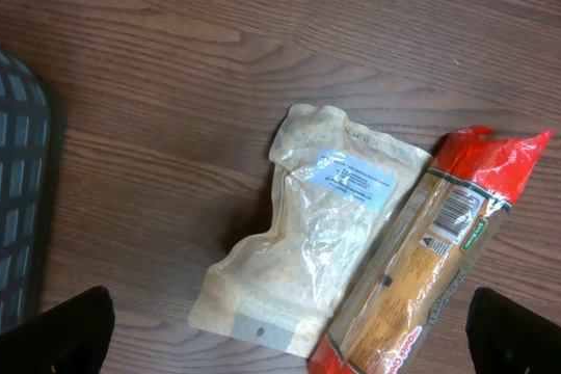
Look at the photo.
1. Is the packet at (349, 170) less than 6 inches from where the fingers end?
No
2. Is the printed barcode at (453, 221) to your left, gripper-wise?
No
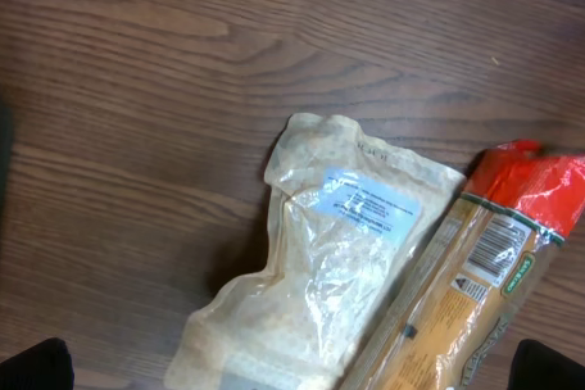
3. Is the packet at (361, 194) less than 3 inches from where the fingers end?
No
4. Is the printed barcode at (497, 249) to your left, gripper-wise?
No
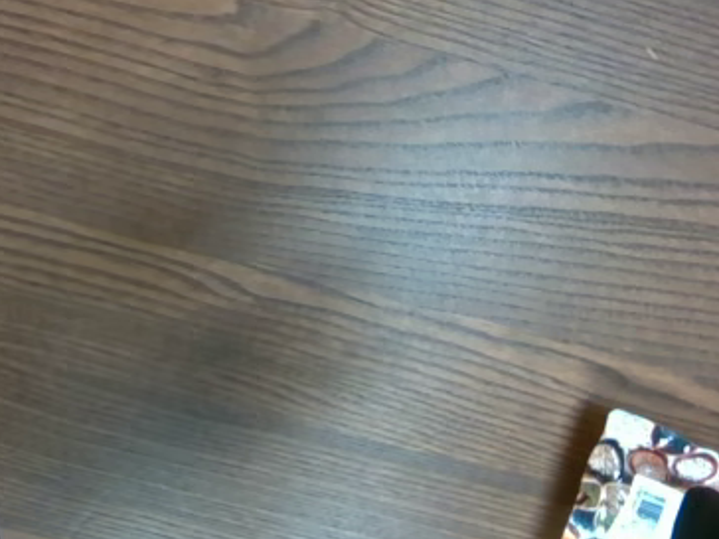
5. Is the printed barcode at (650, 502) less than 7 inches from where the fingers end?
No
